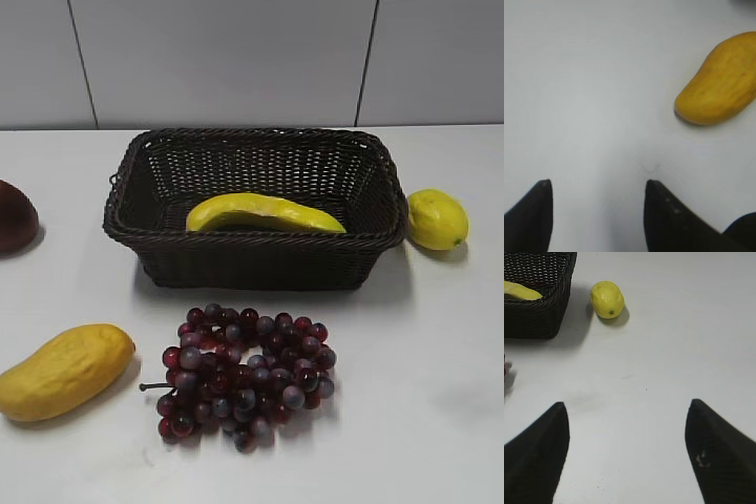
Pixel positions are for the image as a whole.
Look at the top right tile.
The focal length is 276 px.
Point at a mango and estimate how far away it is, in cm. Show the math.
Location: (725, 77)
Edge pixels: (705, 58), (752, 101)
Size in the image = √((752 − 705)² + (101 − 58)²) = 64 px
Real size ≈ 5.7 cm
Distance = focal length × real size / size in the image = 276 × 5.7 / 64 = 24.6 cm
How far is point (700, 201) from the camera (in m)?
0.28
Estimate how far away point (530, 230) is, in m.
0.09
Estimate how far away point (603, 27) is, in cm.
31.5
